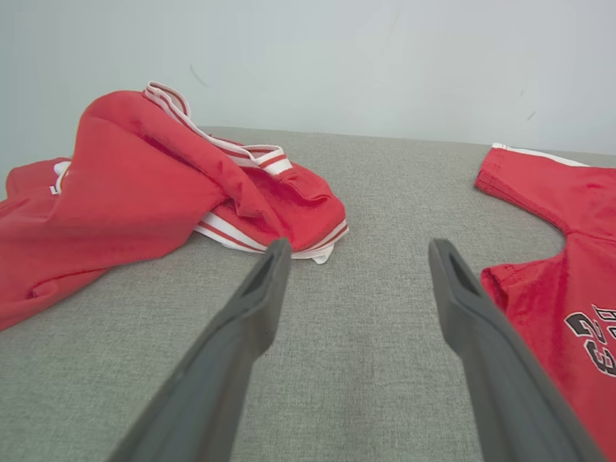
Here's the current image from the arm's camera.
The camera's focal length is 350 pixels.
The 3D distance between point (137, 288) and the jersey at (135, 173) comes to 7.4 cm.
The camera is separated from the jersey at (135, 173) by 24.2 cm.
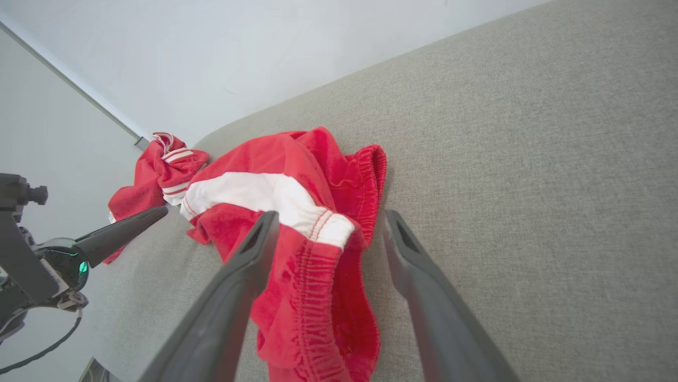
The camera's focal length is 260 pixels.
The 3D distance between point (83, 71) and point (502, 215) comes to 121.6 cm.
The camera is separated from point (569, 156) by 15.4 cm.
